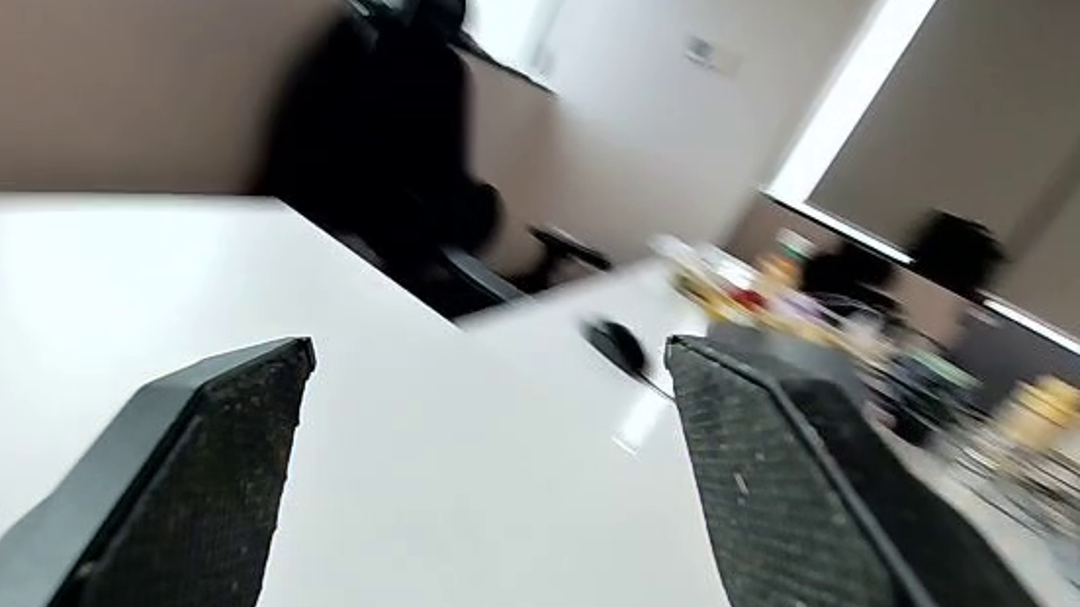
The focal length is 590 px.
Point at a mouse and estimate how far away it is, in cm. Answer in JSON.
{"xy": [607, 337], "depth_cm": 69.9}
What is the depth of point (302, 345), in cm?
9.8
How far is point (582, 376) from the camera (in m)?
0.620
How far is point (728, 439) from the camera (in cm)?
8.0
